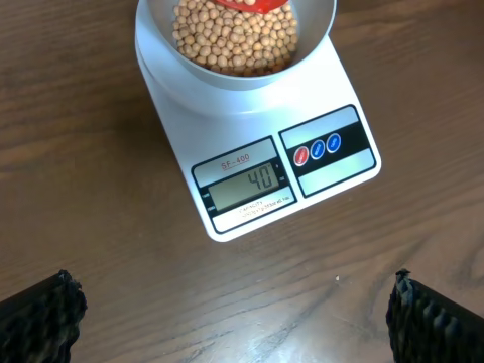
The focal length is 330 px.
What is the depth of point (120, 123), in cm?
26.6
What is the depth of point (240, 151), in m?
0.249
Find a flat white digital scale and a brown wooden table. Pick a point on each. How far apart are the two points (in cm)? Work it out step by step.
Flat white digital scale: at (191, 127), depth ≈ 24.5 cm
Brown wooden table: at (14, 151), depth ≈ 25.5 cm
Gap across the image ≈ 14.2 cm
Depth gap = 25.5 - 24.5 = 1.0 cm
Distance = sqrt(gap across the image^2 + depth gap^2) = sqrt(14.2^2 + 1.0^2) = 14.2 cm
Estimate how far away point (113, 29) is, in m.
0.276
